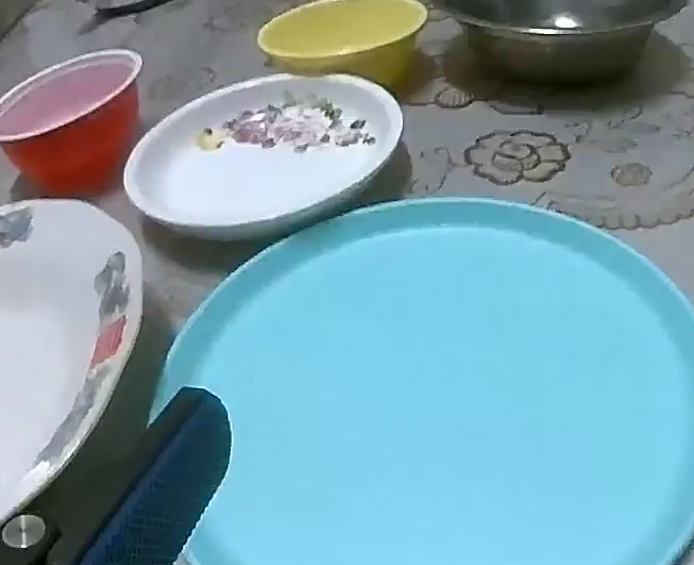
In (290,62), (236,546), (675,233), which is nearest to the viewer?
(236,546)

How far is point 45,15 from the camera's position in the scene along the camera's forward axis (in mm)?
743

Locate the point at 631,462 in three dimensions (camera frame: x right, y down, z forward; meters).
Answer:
(0.090, 0.061, 0.193)

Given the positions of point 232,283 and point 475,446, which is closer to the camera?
point 475,446

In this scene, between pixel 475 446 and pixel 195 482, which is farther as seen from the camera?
pixel 475 446

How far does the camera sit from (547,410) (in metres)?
0.22

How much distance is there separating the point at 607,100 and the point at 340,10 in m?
0.21

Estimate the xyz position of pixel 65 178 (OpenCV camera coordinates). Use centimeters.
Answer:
(-17.7, -5.8, 37.6)

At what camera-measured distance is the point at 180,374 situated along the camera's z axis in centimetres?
25.3

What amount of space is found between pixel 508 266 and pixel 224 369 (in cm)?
12.6

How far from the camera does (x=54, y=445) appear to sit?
0.20 metres

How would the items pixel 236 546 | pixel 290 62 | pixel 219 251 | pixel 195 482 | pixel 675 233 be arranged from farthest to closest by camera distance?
pixel 290 62
pixel 219 251
pixel 675 233
pixel 236 546
pixel 195 482

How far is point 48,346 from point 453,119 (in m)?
0.25

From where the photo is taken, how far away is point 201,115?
0.39 metres

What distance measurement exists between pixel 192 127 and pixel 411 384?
0.23m

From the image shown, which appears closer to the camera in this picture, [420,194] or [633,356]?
[633,356]

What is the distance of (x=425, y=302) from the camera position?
26.6cm

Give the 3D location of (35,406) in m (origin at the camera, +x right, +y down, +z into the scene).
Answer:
(-0.135, 0.055, 0.255)

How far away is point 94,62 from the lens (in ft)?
1.37

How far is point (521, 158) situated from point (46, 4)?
760 mm

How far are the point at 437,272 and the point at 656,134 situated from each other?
0.16m

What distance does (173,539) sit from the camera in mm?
93

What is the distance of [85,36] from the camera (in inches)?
24.68
